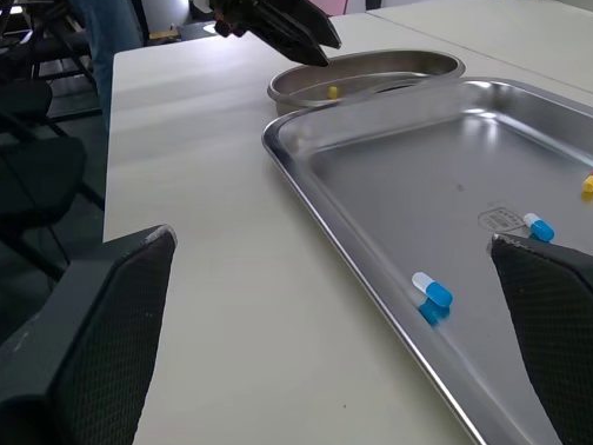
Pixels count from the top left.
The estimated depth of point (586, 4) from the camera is 611 mm.
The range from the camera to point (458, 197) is 267 mm.
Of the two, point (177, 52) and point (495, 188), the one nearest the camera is point (495, 188).
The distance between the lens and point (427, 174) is 291 mm.
